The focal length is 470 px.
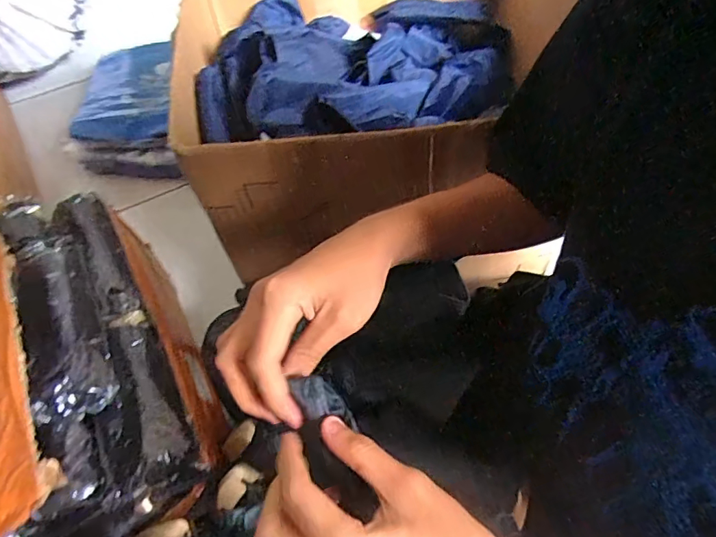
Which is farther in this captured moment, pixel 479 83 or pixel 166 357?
pixel 479 83

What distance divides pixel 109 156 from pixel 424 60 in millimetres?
554

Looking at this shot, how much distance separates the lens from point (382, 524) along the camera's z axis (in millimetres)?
211

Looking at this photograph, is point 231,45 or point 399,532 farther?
point 231,45

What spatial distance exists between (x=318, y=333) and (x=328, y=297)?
0.023m

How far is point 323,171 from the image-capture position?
1.466 feet

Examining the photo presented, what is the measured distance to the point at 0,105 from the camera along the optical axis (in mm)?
901

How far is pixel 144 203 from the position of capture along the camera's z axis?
0.831 meters

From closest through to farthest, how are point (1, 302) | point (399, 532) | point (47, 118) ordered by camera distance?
point (399, 532) → point (1, 302) → point (47, 118)

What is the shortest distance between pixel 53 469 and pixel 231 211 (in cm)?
26.5

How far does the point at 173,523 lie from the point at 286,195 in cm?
30.0

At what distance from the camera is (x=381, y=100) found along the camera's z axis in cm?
55.8

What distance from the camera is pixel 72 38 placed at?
91.9cm

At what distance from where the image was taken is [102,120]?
805 millimetres

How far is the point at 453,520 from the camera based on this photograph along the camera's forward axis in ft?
0.728

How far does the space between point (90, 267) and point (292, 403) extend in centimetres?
33.5

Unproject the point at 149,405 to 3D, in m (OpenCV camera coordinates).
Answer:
(-0.187, 0.122, 0.428)

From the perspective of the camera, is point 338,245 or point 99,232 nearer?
point 338,245

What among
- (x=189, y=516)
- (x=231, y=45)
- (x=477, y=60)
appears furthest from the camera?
(x=477, y=60)

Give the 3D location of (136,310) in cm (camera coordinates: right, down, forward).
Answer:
(-22.7, 4.3, 49.4)

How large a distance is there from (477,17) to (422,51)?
3.56 inches

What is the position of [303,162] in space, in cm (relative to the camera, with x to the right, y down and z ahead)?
(-4.9, -9.6, 43.4)

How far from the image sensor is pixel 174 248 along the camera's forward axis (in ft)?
2.692
